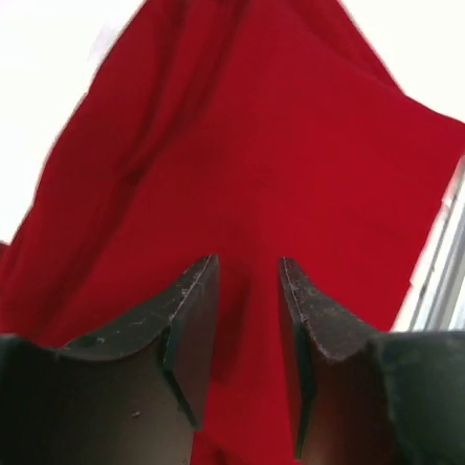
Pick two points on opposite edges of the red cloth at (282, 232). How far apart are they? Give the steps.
True size ≈ 18.6 cm
Edges: (75, 111), (401, 302)
Size in the image = √((401 - 75)² + (302 - 111)²) = 378 px
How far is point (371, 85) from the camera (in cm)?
20.6
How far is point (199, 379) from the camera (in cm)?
11.2
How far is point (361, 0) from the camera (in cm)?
25.3
